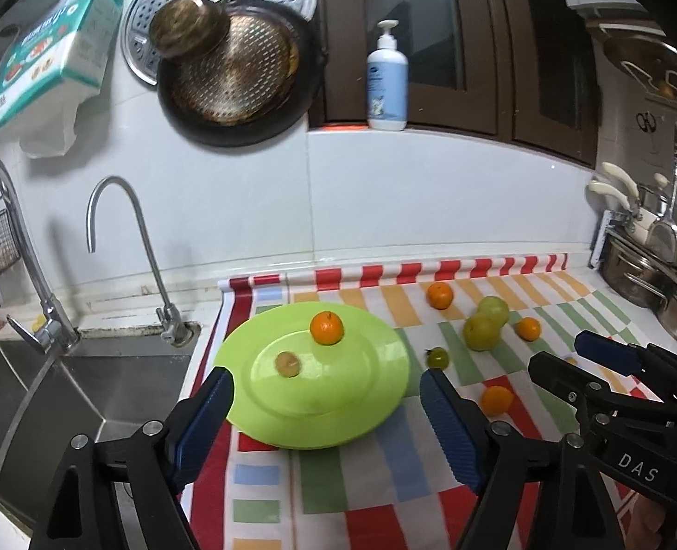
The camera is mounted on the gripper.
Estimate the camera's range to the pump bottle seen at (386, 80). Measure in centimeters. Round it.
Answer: 34
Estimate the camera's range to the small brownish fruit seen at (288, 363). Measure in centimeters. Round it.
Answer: 30
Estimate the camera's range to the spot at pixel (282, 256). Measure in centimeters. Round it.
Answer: 45
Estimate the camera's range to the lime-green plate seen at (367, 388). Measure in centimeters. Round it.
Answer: 28
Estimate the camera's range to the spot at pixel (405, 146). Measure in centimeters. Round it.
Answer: 39
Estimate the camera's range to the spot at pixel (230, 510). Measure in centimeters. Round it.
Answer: 16
